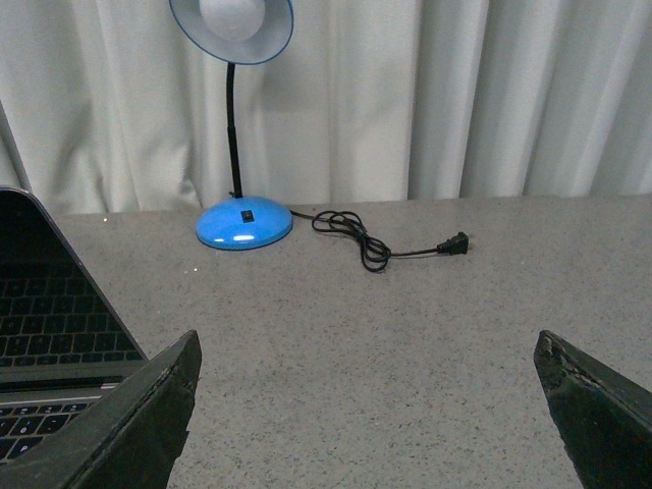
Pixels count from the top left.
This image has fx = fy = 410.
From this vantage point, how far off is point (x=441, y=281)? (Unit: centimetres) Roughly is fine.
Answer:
48 centimetres
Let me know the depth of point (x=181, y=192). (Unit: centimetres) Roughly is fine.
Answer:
64 centimetres
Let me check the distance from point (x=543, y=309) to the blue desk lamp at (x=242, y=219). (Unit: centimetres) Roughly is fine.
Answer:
39 centimetres
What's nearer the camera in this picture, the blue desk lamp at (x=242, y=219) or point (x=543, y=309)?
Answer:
point (x=543, y=309)
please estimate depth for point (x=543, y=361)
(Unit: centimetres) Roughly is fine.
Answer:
10 centimetres
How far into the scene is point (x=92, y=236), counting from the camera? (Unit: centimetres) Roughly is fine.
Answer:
59 centimetres
